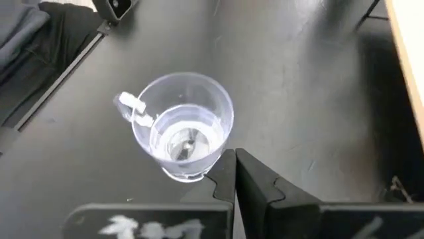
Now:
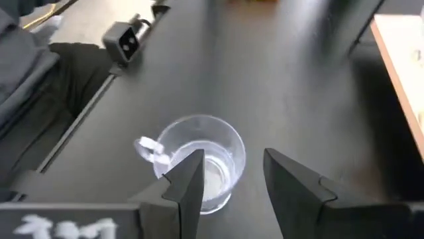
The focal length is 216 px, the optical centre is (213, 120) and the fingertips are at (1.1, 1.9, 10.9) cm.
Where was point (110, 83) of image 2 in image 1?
[98, 42]
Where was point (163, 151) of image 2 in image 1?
[144, 110]
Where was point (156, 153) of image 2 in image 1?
[137, 111]
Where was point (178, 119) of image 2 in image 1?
[163, 76]
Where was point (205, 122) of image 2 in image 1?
[192, 82]
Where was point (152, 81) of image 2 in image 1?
[144, 43]
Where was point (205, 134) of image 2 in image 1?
[193, 98]
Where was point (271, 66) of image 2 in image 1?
[272, 36]
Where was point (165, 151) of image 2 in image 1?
[147, 110]
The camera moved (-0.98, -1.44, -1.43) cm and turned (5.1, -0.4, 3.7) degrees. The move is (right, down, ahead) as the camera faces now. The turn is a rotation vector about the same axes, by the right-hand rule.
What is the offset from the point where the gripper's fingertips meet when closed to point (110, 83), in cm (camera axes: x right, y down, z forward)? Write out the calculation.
Same point in image 1: (98, 42)
Lens distortion: small
Corrected for the turn = (98, 42) rotated by (-5.1, 0.4, -3.7) degrees = (99, 71)
Shift in y = 71 - 83 = -12 px
Pixels from centre = 71 - 120 = -49 px
Depth = (focal length * move down - pixels from centre * move ahead) / shift = (216 * (-1.44) - (-49) * (-1.43)) / (-12) = (-311.04 - 70.07) / (-12) = -381.11 / (-12) = 31.8 cm
Right of the camera = (x - centre x) * depth / focal length = (110 - 213) * 31.8 / 216 = -15.2 cm
Down from the camera = (y - centre y) * depth / focal length = (83 - 120) * 31.8 / 216 = -5.4 cm
From the fingertips = (right, down, depth) - fingertips = (-15.2, -5.4, 31.8) - (1.1, 1.9, 10.9) = (-16.3, -7.3, 20.9) cm
If I closed now, would that point be between the fingertips? no
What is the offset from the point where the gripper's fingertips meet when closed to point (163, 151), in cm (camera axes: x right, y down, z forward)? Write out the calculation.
Same point in image 1: (144, 110)
Lens distortion: small
Corrected for the turn = (144, 110) rotated by (-5.1, 0.4, -3.7) degrees = (146, 134)
Shift in x = 146 - 163 = -17 px
Pixels from centre = 146 - 213 = -67 px
Depth = (focal length * move right - pixels from centre * move ahead) / shift = (216 * (-0.98) - (-67) * (-1.43)) / (-17) = (-211.68 - 95.81) / (-17) = -307.49 / (-17) = 18.1 cm
Right of the camera = (x - centre x) * depth / focal length = (163 - 213) * 18.1 / 216 = -4.2 cm
Down from the camera = (y - centre y) * depth / focal length = (151 - 120) * 18.1 / 216 = 2.6 cm
From the fingertips = (right, down, depth) - fingertips = (-4.2, 2.6, 18.1) - (1.1, 1.9, 10.9) = (-5.3, 0.7, 7.2) cm
If I closed now, would that point be between the fingertips? no
